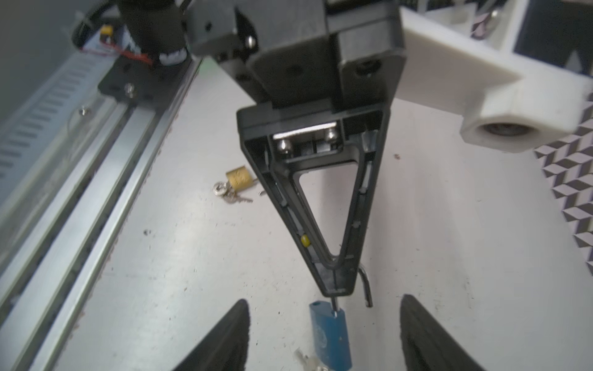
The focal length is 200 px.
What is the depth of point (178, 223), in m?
0.219
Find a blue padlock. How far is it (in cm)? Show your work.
Location: (326, 351)
Edge pixels: (313, 338), (347, 333)
Size in pixels = √((347 - 313)² + (338 - 333)²) = 34 px
True size ≈ 1.7 cm
Depth = focal length × true size / size in pixels = 200 × 1.7 / 34 = 10.0 cm
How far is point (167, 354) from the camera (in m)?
0.176
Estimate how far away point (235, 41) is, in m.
0.065
